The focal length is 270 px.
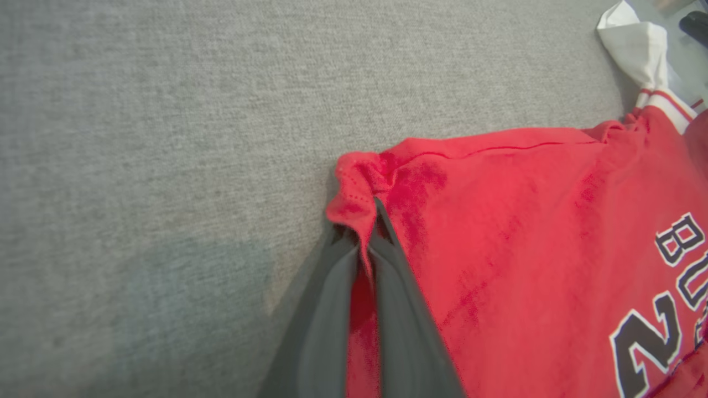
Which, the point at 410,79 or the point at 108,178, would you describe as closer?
the point at 108,178

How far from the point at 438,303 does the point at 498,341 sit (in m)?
0.031

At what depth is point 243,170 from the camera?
85 mm

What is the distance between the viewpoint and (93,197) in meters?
0.070

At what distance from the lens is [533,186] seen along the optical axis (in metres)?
0.128

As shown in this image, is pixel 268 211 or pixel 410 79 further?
pixel 410 79

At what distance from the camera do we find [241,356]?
7.3 cm

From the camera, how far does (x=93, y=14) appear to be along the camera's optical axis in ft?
0.266

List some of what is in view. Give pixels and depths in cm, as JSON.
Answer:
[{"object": "garment", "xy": [526, 221], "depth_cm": 12.1}]

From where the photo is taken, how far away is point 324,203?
0.300 ft

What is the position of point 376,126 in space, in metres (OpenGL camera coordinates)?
(0.009, 0.025, -0.106)

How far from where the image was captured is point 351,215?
0.087 meters

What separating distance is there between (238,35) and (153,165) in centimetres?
5.5

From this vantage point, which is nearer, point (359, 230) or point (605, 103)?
point (359, 230)

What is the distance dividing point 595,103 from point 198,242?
0.794ft

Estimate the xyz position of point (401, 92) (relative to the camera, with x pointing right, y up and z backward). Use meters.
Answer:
(0.021, 0.042, -0.115)

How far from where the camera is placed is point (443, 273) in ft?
0.330

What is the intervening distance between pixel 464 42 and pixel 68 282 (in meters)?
0.182
